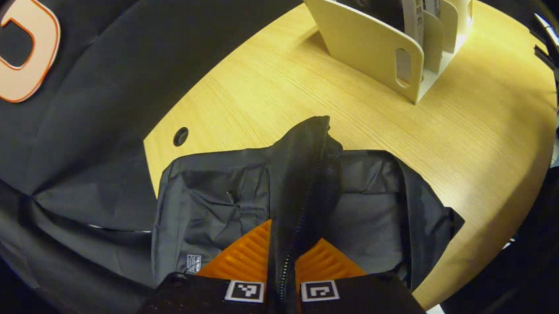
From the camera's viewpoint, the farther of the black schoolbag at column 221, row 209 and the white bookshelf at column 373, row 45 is the black schoolbag.
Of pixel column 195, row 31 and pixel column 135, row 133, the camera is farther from pixel column 135, row 133.
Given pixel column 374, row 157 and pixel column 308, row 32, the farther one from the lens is pixel column 308, row 32.
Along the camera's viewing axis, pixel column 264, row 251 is 10 cm out.
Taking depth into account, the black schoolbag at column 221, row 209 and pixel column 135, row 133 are 45 cm apart.
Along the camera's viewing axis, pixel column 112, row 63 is 33 cm out.
